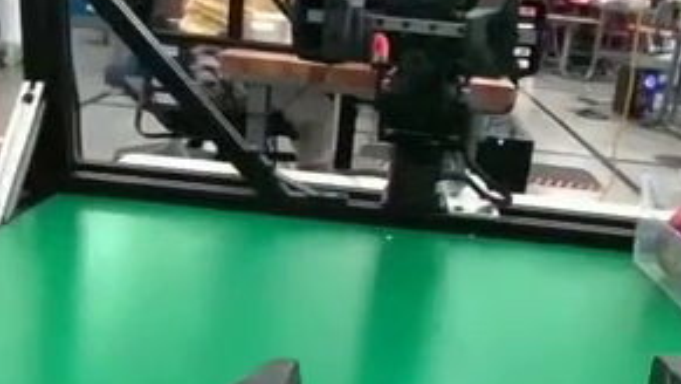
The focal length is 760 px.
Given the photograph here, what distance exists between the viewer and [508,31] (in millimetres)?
560

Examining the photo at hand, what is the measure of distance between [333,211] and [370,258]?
121mm

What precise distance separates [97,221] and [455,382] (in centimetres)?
41.5

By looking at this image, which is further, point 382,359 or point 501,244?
point 501,244

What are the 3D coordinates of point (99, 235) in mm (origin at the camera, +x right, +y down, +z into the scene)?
(-222, 42, 720)

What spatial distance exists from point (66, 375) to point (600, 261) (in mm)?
528

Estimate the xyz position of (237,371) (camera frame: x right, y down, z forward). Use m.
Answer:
(-0.067, 0.119, 0.496)

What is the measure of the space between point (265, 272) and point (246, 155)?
0.621ft

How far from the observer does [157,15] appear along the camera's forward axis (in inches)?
94.95

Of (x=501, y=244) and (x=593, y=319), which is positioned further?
(x=501, y=244)

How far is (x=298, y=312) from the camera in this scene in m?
0.588

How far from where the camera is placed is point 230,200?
83.6cm

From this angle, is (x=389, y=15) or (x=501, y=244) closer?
(x=389, y=15)

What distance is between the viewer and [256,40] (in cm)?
232.4

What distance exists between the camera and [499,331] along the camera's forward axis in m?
0.585

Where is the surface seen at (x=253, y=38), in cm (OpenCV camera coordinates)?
(-25.2, -45.2, 235.6)

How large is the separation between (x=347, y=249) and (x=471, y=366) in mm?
238

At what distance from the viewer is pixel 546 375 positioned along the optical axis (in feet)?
1.698

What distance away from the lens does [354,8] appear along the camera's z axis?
0.561m

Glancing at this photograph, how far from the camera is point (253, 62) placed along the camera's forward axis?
2202 mm

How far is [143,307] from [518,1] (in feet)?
1.173
